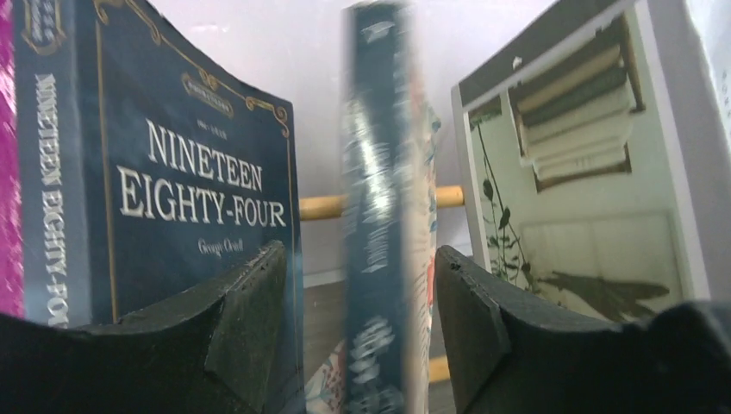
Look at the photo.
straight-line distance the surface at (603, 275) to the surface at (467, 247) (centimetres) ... 21.1
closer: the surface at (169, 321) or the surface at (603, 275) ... surface at (169, 321)
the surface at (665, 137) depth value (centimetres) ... 14.0
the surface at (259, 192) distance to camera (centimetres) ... 18.7
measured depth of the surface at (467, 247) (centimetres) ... 38.1
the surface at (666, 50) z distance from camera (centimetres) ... 13.5
